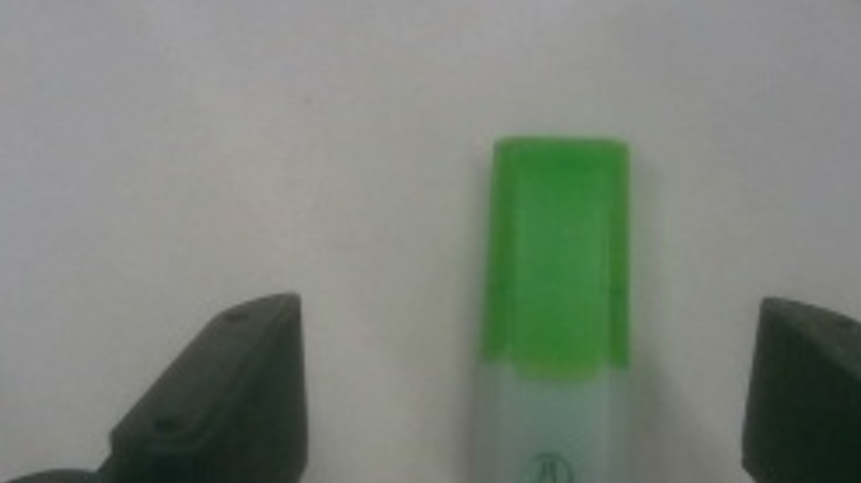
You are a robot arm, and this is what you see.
Operator: Tell me the width of the green cap at (558, 190) in the real world.
Robot: 0.022 meters
Operator: Give me the longest visible dimension of the green cap at (558, 190).
Robot: 0.041 meters
Operator: What's the distance from my viewpoint to the green cap at (558, 190)?
Robot: 0.128 meters
